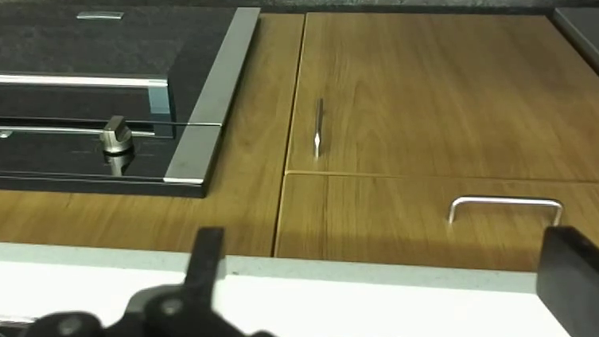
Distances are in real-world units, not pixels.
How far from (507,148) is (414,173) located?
0.14m

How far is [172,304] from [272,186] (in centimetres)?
55.2

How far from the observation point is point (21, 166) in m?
0.68

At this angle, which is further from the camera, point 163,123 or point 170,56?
point 170,56

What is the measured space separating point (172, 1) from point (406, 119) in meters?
0.74

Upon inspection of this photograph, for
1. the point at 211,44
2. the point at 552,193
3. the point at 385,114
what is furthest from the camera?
the point at 211,44

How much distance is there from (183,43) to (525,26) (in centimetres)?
62.3

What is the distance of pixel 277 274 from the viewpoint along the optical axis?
51.9 cm

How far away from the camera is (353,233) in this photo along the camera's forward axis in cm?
59.4

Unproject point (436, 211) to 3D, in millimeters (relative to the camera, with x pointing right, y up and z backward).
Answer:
(143, -45, -622)

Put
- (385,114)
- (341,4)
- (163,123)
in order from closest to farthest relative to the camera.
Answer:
(163,123) → (385,114) → (341,4)

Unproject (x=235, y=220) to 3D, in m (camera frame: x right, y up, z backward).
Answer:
(-0.068, -0.055, -0.614)

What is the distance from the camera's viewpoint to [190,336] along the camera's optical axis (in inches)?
4.13

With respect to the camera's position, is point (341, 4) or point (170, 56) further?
point (341, 4)

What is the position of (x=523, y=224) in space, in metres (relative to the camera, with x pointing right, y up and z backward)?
(0.226, -0.057, -0.604)

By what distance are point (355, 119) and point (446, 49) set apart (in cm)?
30.5

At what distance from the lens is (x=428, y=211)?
622 millimetres

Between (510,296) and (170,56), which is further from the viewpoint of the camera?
(170,56)

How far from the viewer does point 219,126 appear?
746mm

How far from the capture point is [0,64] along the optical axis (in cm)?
86.9

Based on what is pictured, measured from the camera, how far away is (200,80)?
868 millimetres

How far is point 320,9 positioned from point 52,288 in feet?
3.07

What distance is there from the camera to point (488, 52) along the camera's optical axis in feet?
3.27
